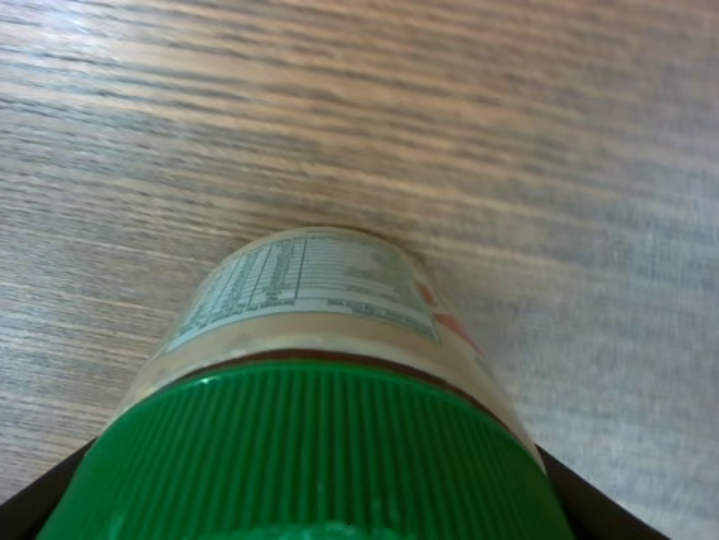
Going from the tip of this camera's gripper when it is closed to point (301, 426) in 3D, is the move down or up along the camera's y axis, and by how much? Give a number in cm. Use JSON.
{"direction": "up", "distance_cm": 1.7}

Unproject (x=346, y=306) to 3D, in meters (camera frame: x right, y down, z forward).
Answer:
(-0.002, 0.006, 0.075)

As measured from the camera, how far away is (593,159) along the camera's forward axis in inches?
4.33

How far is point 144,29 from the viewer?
3.81 inches

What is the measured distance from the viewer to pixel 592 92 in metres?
0.105

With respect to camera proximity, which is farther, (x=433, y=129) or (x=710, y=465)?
(x=710, y=465)

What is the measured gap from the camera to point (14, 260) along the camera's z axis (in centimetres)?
11.2

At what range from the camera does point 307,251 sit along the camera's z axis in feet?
0.318

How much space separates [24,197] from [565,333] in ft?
0.441

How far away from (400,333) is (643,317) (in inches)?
3.17

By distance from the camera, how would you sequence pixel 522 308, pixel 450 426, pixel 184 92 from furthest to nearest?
pixel 522 308 → pixel 184 92 → pixel 450 426

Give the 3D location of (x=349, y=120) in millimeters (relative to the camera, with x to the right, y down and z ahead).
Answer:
(-2, -32, 105)

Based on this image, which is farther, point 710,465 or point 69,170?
point 710,465

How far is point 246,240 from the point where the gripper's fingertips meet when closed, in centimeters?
4.9

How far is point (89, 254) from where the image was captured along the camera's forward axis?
0.369 feet

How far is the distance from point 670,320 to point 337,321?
0.310ft

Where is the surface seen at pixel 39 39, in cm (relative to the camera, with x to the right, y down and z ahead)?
(-6.8, -4.9, 9.6)

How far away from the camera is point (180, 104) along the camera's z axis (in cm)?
10.2

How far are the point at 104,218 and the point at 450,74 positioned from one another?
0.277 feet

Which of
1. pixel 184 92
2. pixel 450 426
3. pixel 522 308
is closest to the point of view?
pixel 450 426

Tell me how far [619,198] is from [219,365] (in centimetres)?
9.5

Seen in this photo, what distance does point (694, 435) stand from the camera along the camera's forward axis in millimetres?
136

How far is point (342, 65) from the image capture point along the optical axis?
101 millimetres

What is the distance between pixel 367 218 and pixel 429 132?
0.023 meters

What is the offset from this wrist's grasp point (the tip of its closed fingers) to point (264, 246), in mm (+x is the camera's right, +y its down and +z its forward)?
(-12, -40, 11)

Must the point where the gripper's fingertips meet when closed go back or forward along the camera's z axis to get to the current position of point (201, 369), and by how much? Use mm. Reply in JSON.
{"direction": "back", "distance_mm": 30}
